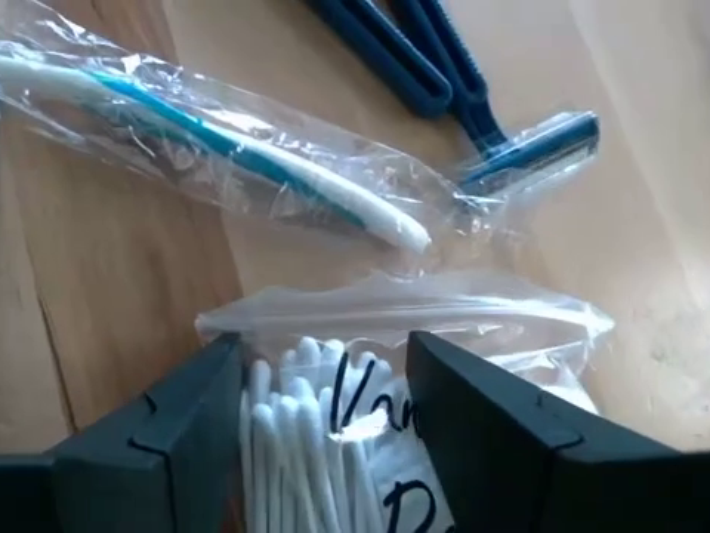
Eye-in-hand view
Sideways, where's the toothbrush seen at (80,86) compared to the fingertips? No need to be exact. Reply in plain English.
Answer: From here, 6 centimetres left.
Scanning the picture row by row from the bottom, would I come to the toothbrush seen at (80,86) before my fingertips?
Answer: No.
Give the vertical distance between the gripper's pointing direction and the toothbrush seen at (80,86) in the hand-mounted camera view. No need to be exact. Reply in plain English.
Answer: 6 centimetres up relative to the gripper axis.
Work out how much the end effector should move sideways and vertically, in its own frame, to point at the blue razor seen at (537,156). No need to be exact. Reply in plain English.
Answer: Shift 6 centimetres right and 4 centimetres up.
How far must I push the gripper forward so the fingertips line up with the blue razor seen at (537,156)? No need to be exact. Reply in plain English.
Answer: 3 centimetres forward.
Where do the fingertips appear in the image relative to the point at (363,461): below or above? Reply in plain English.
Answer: In the image, the fingertips are above the point at (363,461).
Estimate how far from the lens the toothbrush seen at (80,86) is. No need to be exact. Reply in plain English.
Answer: Close to 10 centimetres.
